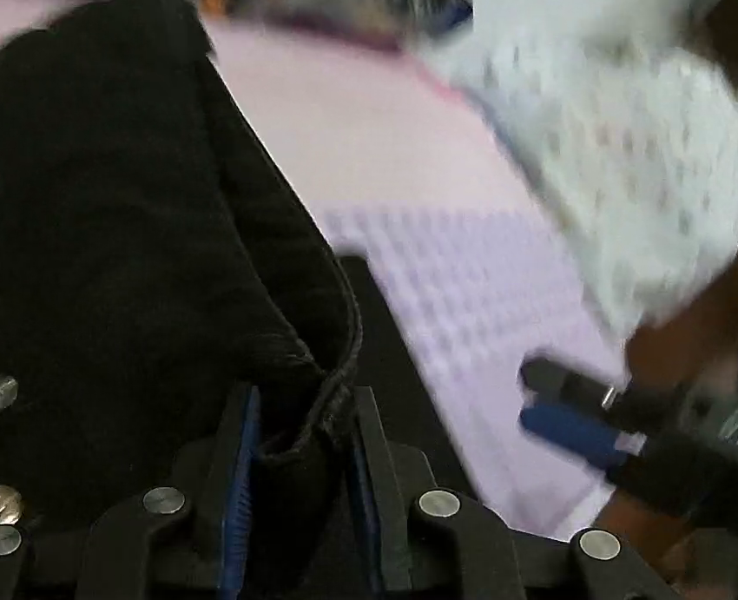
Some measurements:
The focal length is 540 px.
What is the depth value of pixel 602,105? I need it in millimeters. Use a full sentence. Pixel 602,105 is at a depth of 925 mm.
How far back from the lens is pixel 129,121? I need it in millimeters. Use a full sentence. The distance from the camera to pixel 129,121 is 143 mm.
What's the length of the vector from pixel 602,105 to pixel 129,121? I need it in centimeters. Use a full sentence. Going straight from pixel 602,105 to pixel 129,121 covers 99.9 cm.
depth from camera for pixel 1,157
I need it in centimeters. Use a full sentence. The distance between the lens and pixel 1,157 is 14.3 cm.
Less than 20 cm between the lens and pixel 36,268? yes
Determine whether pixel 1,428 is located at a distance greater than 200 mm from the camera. no
